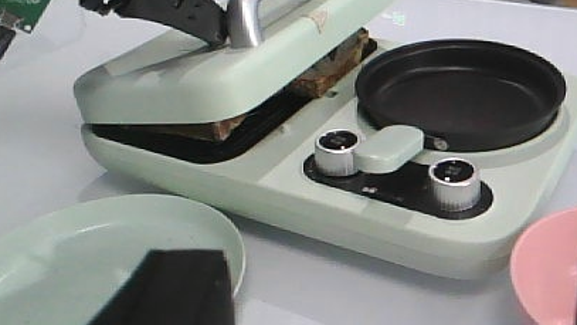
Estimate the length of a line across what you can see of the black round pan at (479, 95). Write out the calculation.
Real size ≈ 15.5 cm
Opposite edges: (357, 95), (563, 95)
Apparent size = 563 - 357 = 206 px
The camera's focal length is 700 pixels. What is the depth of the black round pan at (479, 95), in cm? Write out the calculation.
Distance = focal length × real size / apparent size = 700 × 15.5 / 206 = 52.7 cm
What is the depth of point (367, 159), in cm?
41.2
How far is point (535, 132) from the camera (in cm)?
49.3
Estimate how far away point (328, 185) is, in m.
0.456
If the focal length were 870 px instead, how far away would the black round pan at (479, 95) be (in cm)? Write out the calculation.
Distance = focal length × real size / apparent size = 870 × 15.5 / 206 = 65.5 cm
